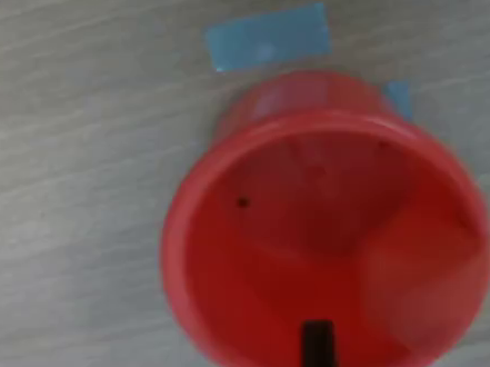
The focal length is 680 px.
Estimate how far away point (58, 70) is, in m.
0.247
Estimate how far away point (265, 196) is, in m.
0.257
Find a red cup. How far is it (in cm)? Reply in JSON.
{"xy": [273, 188], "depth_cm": 25.6}
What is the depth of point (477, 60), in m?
0.252
